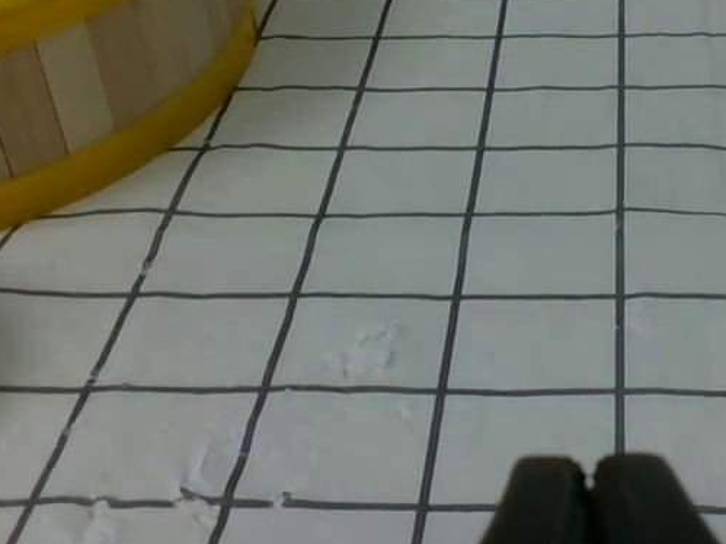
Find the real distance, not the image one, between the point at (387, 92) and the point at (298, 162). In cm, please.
5.1 cm
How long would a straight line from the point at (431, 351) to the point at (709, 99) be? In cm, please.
15.4 cm
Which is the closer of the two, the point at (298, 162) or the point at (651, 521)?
the point at (651, 521)
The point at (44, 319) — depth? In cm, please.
39.2 cm
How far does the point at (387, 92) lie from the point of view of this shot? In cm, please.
47.1 cm
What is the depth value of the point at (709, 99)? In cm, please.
44.1 cm
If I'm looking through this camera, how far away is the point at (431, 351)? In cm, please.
35.7 cm
